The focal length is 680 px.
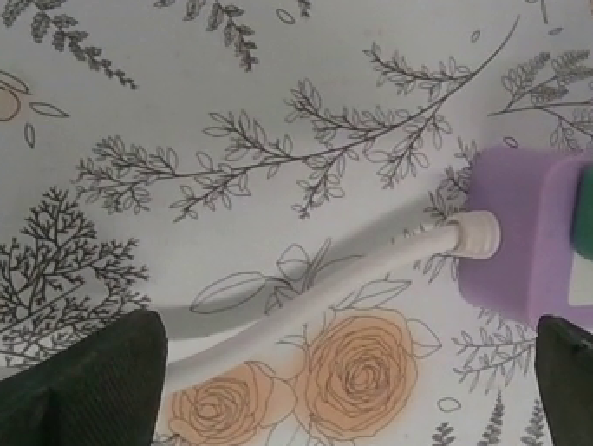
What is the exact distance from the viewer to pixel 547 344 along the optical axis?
13.4 centimetres

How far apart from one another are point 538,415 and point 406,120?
0.383ft

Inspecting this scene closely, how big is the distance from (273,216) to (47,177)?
5.4 centimetres

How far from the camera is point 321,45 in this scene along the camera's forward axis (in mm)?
174

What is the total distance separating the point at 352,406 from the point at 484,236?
0.204 feet

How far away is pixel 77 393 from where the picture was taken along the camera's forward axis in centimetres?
10.4

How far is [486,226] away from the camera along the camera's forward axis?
7.38 inches

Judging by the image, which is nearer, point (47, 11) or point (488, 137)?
point (47, 11)

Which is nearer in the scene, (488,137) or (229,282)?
(229,282)

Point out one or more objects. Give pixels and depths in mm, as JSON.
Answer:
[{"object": "strip", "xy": [522, 231], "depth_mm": 180}]

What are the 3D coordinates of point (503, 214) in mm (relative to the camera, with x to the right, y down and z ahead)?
(58, -2, 186)

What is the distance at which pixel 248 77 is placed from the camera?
16.8cm

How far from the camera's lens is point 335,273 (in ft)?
0.611

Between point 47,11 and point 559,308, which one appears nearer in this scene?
point 47,11

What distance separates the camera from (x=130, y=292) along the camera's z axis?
165 millimetres

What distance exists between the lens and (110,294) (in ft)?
0.535

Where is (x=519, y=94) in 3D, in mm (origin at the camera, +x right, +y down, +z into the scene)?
(67, -39, 201)

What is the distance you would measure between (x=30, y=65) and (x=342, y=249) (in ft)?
0.291
